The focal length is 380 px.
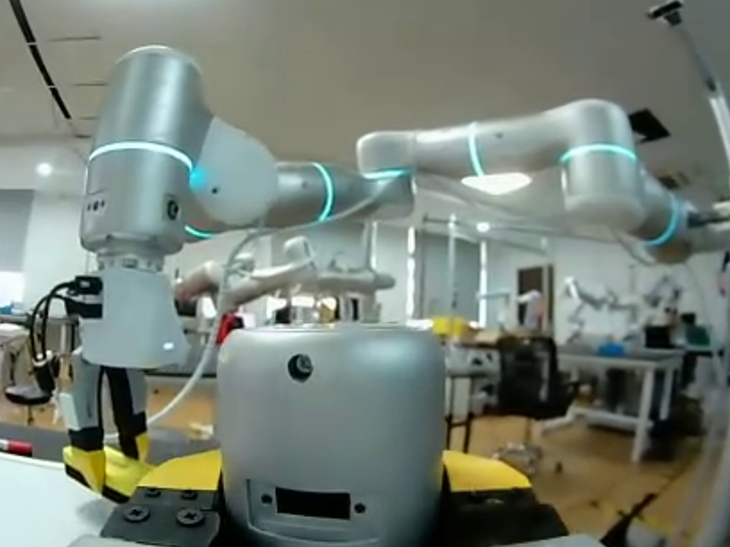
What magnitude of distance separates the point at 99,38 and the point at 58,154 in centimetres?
203.0

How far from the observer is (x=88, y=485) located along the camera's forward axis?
238 millimetres

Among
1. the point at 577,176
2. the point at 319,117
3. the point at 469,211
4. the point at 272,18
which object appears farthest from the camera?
the point at 469,211

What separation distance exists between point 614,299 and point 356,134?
10.341 feet

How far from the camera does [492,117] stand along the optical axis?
2.878 metres

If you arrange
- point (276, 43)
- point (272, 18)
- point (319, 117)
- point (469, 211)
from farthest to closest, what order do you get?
1. point (469, 211)
2. point (319, 117)
3. point (276, 43)
4. point (272, 18)

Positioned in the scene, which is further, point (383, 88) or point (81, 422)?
point (383, 88)

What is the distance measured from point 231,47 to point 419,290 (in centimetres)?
384.0

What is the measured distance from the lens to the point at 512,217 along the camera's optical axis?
513.4cm

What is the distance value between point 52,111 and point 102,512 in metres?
3.662

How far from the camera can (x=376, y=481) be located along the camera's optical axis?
65 millimetres

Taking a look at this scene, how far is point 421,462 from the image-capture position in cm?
7.0

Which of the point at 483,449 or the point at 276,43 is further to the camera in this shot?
the point at 483,449

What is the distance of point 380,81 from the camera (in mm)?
2515

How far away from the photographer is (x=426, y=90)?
8.531ft

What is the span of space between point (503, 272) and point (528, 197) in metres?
1.196

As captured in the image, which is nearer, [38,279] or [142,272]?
[142,272]

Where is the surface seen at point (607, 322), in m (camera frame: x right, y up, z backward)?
(2.572, -0.483, -3.399)

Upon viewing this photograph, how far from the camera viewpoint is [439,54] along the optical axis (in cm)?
215.4

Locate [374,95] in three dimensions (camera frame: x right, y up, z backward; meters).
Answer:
(0.091, 1.383, -2.718)

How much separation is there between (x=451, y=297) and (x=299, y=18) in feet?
12.764

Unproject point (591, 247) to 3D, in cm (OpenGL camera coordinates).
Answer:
(283.1, 35.2, -413.6)

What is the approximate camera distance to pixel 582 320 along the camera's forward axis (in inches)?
130.72
